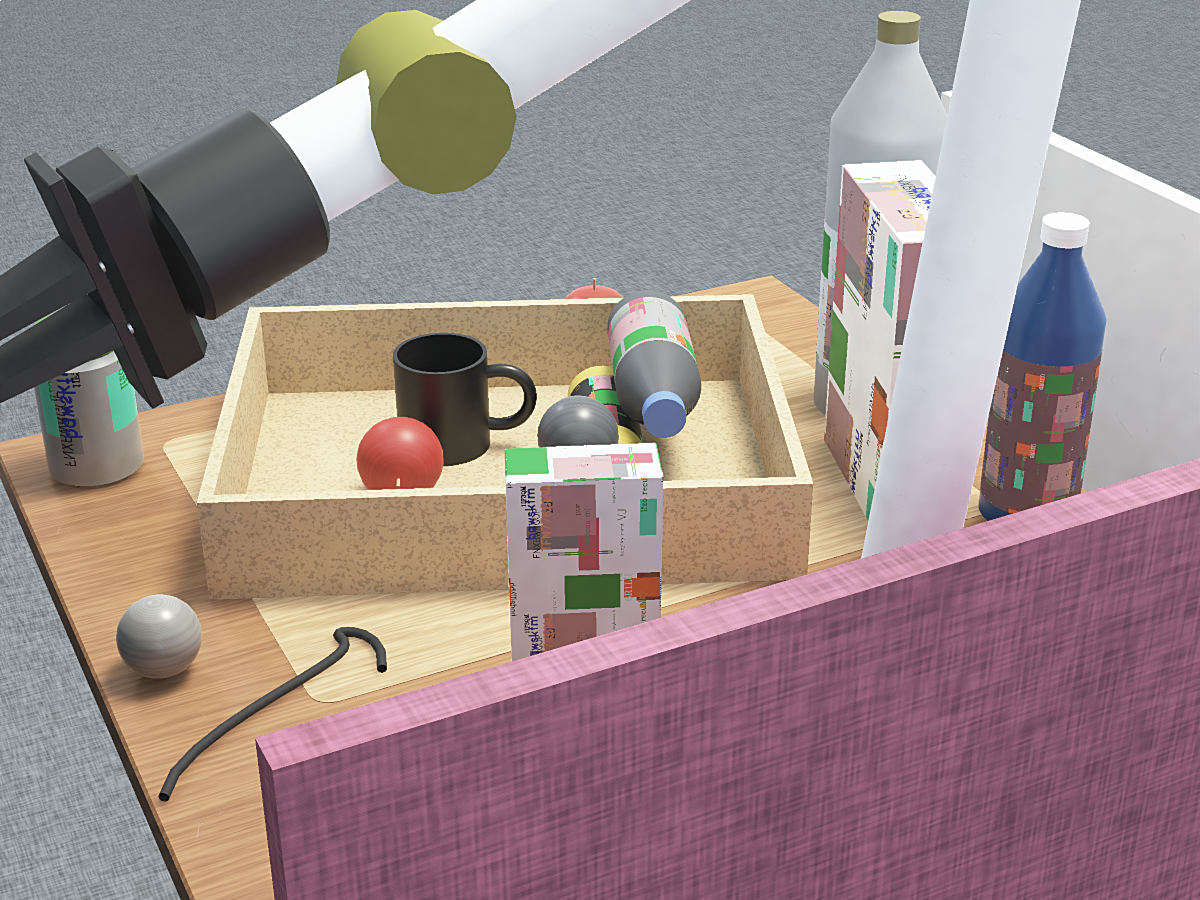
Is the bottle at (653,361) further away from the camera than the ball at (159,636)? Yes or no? Yes
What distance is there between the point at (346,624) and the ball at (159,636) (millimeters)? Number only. 130
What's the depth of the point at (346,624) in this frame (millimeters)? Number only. 1167
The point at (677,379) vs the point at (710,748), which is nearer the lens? point at (710,748)
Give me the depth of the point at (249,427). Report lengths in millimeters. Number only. 1334
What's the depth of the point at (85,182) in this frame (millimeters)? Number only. 677
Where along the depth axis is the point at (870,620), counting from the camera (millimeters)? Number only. 719
